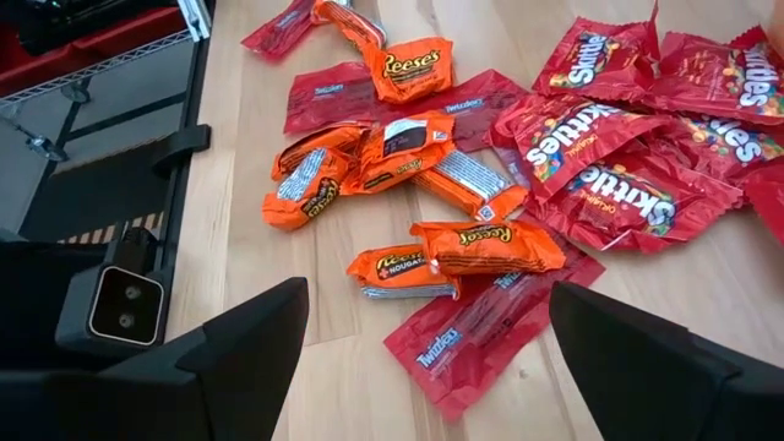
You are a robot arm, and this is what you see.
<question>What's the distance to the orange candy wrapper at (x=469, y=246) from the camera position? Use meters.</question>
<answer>0.198</answer>
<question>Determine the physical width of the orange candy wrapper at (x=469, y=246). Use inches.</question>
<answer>1.0</answer>
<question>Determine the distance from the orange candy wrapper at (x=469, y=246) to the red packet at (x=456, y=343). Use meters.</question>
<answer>0.049</answer>
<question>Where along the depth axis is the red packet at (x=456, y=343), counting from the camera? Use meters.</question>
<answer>0.199</answer>
